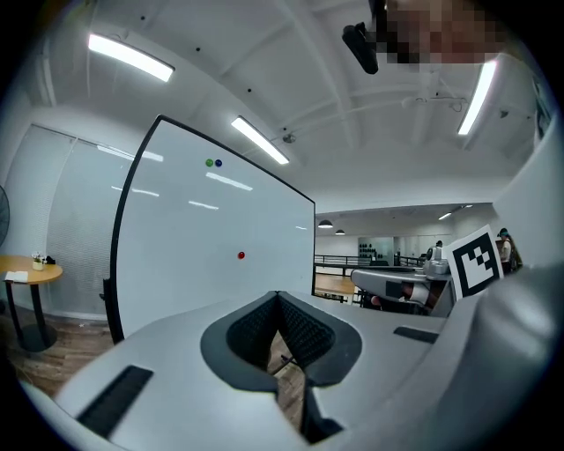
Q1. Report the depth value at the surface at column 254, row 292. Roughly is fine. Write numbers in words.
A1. fifty-six centimetres

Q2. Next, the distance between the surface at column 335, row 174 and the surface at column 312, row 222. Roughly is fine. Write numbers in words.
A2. two hundred thirty-nine centimetres

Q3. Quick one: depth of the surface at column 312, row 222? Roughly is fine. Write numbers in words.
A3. one hundred six centimetres

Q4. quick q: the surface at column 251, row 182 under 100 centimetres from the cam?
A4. yes

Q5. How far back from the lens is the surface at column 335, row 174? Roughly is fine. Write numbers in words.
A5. two hundred eighty-eight centimetres

